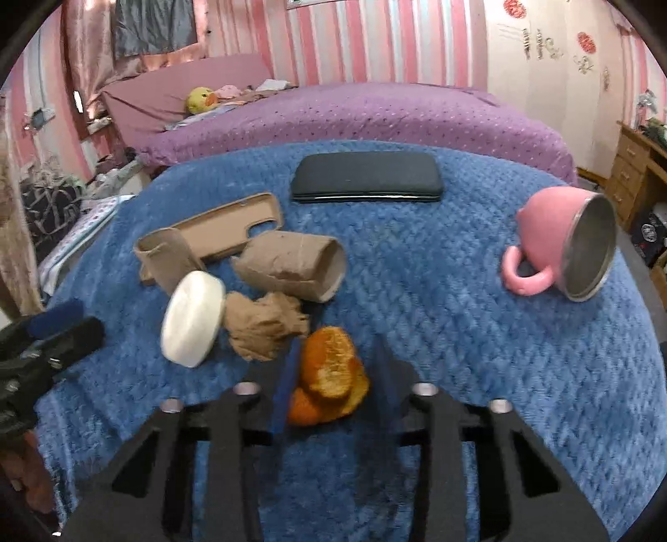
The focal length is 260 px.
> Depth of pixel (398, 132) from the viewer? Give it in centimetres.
72.2 centimetres
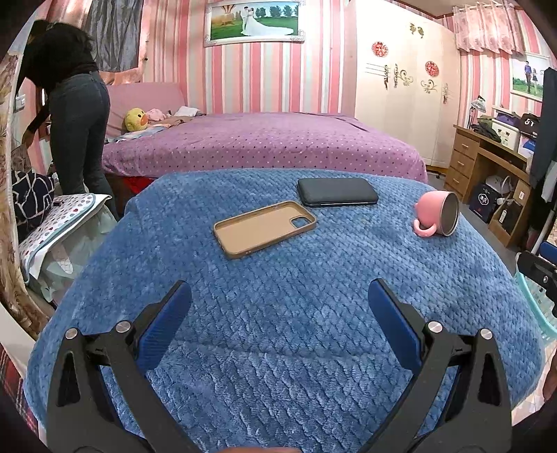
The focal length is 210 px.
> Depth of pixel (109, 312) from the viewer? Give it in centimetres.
17.3 centimetres
